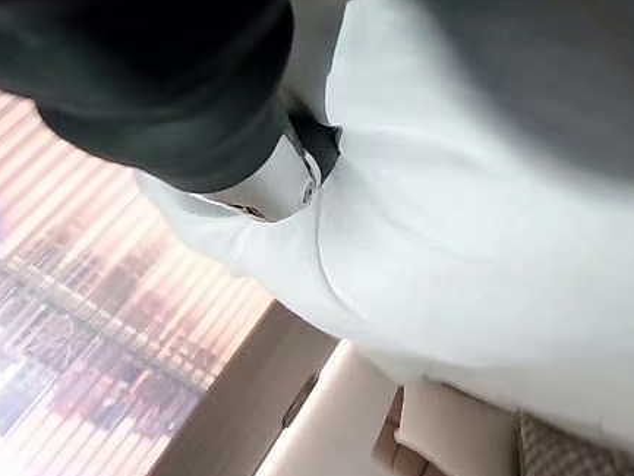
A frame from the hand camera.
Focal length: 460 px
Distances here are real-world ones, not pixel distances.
Straight-line distance, the spot at pixel (208, 431) to the spot at pixel (12, 129): 1.22 m.
Relative to the camera, the spot at pixel (35, 135) sits at a depth of 1.43 m.
Looking through the camera, the spot at pixel (114, 274) is about 1.64 m away.
Relative to the camera, the spot at pixel (144, 362) sits at a depth of 1.73 m.
The estimated depth of the spot at pixel (87, 233) from the camera is 1.57 m.
Seen from the camera, the spot at pixel (208, 431) lies at a depth of 1.77 m.
Taking the spot at pixel (12, 129) as the reference, the spot at pixel (132, 469) is farther away by 0.34 m.
A straight line from the spot at pixel (132, 469) to the spot at pixel (114, 274) would be 0.71 m long.
